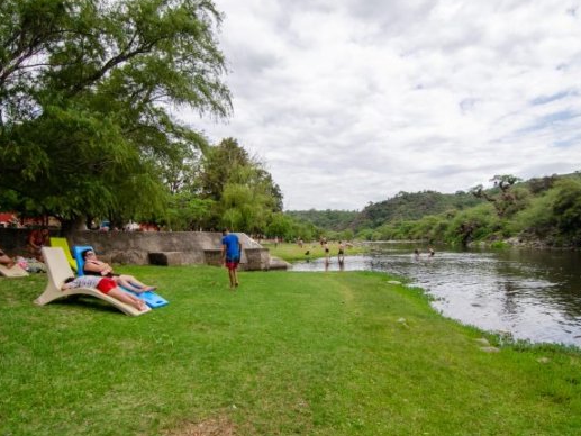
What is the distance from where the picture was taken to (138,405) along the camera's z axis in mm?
4236

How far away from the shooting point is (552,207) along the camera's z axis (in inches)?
2384

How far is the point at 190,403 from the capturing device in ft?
14.3

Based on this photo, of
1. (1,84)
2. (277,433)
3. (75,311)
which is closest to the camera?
(277,433)

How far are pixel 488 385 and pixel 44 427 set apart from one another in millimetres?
5810

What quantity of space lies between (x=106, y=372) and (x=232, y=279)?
22.8 feet

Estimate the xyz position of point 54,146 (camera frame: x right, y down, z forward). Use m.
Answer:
(-6.04, -1.83, 10.46)

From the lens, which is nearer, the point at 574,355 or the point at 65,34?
the point at 574,355

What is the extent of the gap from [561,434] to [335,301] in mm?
6930

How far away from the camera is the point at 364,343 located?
7.31 m

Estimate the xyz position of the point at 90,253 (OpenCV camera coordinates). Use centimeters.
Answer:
(-441, 78, 901)

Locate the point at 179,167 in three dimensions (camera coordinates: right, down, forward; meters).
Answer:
(-4.47, -2.01, 16.37)

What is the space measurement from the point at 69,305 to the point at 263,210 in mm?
32250

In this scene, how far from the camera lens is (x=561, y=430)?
190 inches

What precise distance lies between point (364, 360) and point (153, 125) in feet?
39.6

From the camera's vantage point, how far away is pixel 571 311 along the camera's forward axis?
14.5 meters

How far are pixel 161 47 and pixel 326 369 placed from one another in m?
11.8

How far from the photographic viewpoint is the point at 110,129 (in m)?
10.6

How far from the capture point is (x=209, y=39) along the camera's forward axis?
1448 centimetres

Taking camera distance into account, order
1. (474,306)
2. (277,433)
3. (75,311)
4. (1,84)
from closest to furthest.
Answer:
1. (277,433)
2. (75,311)
3. (1,84)
4. (474,306)

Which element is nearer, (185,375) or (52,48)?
(185,375)

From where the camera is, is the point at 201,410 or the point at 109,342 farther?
the point at 109,342

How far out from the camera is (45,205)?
522 inches
